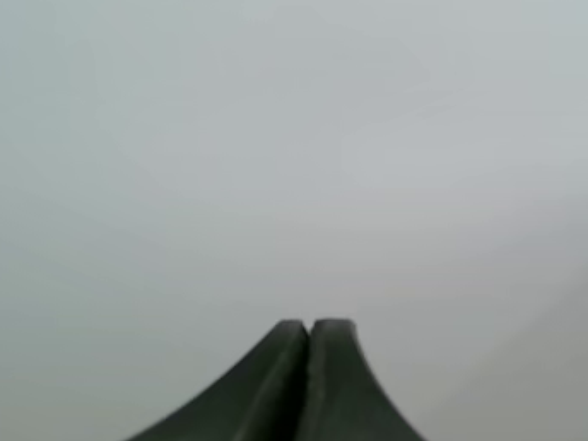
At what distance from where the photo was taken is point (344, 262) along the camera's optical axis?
540 mm

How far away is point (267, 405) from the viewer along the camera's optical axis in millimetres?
85

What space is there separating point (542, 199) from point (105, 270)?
362mm

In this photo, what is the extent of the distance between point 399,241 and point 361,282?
46 mm

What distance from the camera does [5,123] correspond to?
0.57 meters

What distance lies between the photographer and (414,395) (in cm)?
51.8

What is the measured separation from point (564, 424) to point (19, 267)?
44.0cm

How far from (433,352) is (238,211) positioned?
19.3 cm

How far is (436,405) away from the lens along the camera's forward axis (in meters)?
0.52

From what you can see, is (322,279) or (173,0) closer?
(322,279)

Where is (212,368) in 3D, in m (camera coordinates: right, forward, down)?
(-0.059, 0.522, 0.111)

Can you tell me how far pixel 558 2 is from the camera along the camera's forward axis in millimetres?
591

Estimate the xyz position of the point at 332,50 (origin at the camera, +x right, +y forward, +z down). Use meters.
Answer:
(0.034, 0.581, -0.151)

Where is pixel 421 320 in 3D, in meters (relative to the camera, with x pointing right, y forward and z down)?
(0.103, 0.530, 0.080)

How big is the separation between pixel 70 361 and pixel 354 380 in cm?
46.9

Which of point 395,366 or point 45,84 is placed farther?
point 45,84

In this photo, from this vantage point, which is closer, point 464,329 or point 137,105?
point 464,329

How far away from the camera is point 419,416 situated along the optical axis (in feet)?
1.69

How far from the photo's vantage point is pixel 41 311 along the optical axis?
1.743 ft

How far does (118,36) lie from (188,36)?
5.9 cm

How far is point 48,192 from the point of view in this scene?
1.811ft
